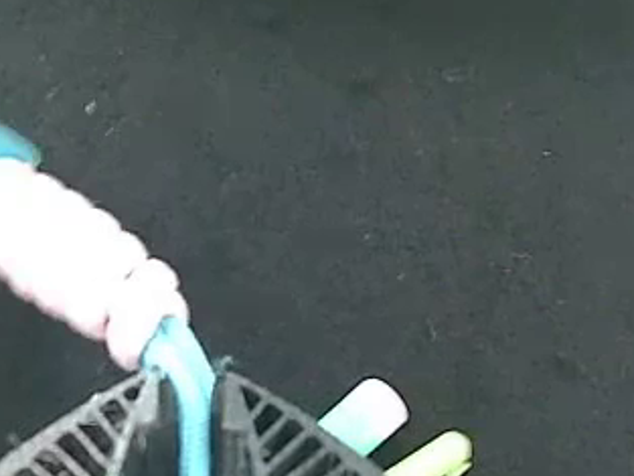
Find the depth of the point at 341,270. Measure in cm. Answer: Approximately 34.3 centimetres.
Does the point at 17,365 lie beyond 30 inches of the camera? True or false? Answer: False
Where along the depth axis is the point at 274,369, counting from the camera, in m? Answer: Maybe 0.325 metres.
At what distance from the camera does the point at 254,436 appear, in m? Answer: I'd say 0.118 metres.
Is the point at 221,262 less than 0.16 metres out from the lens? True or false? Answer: False
